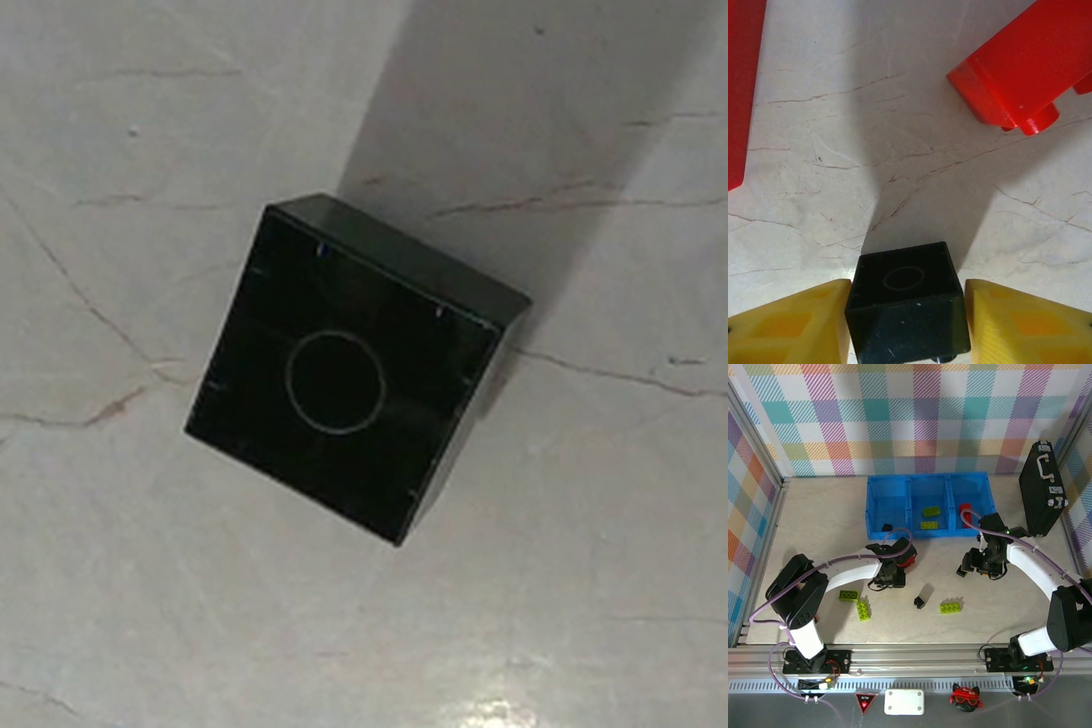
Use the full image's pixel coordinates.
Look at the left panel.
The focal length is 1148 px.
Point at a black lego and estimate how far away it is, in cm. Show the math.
Location: (359, 371)
Edges: (285, 482), (408, 237)
Span in pixels = √((408 − 285)² + (482 − 237)²) = 274 px
Actual span ≈ 3.4 cm
Distance from the camera = focal length × actual span ÷ span in pixels = 1148 × 3.4 ÷ 274 = 14.2 cm
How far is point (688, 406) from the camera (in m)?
0.152
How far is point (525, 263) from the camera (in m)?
0.152
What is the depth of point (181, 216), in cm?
16.3
